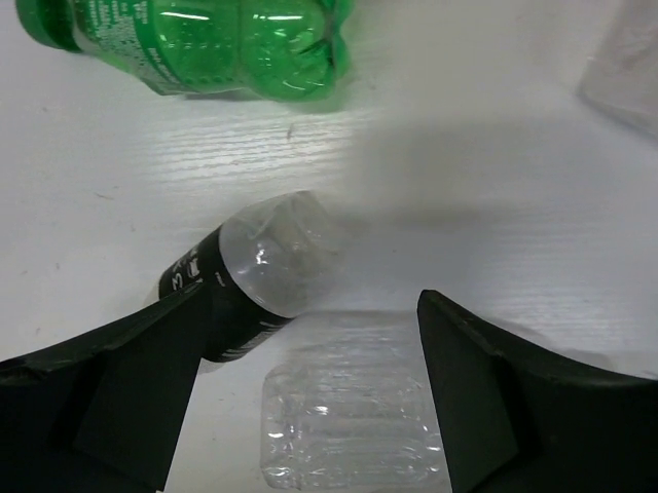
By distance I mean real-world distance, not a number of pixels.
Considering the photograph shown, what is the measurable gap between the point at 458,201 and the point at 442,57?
0.074 metres

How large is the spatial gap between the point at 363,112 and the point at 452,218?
7.5 centimetres

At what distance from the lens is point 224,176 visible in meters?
0.226

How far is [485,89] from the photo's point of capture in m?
0.205

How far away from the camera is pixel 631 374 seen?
0.232 metres

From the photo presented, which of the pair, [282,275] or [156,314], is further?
[282,275]

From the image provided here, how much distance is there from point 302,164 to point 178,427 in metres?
0.145

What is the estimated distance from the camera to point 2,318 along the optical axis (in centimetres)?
25.9

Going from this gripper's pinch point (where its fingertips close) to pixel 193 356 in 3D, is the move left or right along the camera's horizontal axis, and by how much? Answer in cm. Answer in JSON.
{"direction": "left", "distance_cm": 3.9}

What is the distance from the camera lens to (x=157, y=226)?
0.772ft

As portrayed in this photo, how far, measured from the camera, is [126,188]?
23.2cm

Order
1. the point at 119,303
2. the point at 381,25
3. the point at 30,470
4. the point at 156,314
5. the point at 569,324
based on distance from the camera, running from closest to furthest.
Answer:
the point at 30,470 → the point at 156,314 → the point at 381,25 → the point at 569,324 → the point at 119,303

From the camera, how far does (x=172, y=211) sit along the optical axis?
23.3 centimetres

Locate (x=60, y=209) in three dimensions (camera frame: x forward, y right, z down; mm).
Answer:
(238, -160, -25)

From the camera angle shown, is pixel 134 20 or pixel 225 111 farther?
pixel 225 111

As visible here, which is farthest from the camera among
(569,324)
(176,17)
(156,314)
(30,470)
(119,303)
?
(119,303)

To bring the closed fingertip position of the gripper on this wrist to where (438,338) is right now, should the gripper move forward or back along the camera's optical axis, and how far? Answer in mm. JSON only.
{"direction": "back", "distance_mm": 27}

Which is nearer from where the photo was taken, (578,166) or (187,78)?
(187,78)

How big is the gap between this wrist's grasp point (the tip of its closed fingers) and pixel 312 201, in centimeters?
8.7

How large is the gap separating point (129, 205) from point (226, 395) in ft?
0.432

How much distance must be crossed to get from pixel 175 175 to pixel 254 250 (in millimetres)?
82

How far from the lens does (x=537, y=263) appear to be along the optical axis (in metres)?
0.223

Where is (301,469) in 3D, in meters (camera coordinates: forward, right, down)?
(0.265, -0.018, 0.145)

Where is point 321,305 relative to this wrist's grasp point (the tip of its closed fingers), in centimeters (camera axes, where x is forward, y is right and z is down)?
(8.9, 0.2, 1.6)

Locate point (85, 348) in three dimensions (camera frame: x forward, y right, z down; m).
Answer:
(0.084, -0.051, 0.021)

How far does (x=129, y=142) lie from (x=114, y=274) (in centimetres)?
8.0

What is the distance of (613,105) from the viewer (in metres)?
0.202
